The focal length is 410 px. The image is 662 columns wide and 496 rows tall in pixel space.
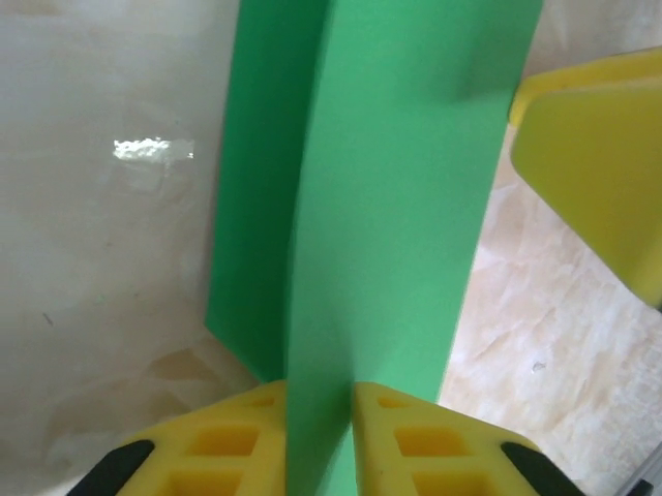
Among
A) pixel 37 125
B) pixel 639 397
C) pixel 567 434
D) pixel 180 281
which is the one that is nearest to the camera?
pixel 37 125

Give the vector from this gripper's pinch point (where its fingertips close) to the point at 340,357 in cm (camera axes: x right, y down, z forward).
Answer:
(0.3, -0.8, 0.8)

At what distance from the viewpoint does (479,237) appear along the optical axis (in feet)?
0.454

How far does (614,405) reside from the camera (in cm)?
29.6

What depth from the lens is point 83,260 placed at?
0.072 meters

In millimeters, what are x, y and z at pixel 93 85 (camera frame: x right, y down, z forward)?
(-38, -27, 66)

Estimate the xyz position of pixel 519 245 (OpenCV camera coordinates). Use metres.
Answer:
(0.076, -0.002, 0.157)

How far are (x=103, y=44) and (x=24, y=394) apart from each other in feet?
0.205

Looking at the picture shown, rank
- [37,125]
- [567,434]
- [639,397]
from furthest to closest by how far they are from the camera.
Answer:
[639,397] > [567,434] > [37,125]

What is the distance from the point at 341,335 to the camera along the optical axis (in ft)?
0.334

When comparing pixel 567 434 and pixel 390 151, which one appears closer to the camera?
pixel 390 151

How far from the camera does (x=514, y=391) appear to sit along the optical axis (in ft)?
0.626

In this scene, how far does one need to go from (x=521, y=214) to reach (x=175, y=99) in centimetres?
12.8

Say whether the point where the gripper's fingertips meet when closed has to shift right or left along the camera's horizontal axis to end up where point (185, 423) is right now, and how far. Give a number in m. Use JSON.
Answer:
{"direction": "left", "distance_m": 0.025}

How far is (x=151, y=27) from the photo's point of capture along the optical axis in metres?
0.068

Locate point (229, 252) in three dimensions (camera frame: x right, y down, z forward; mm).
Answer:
(-21, 0, 88)

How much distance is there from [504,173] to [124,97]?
0.118 metres

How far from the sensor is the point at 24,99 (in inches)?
2.42

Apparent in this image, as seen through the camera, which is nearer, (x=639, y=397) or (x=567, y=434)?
(x=567, y=434)

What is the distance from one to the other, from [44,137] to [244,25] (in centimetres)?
4.0

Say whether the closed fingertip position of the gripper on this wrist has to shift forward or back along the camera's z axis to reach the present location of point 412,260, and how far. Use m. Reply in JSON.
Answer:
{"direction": "forward", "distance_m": 0.021}

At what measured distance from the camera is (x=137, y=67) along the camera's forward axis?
6.9 centimetres

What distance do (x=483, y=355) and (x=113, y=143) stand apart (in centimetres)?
15.2

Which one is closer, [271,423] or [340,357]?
[271,423]

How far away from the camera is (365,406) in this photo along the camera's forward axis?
7.6cm

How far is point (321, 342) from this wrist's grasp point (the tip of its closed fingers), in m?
0.013

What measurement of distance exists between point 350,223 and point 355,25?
0.143 feet
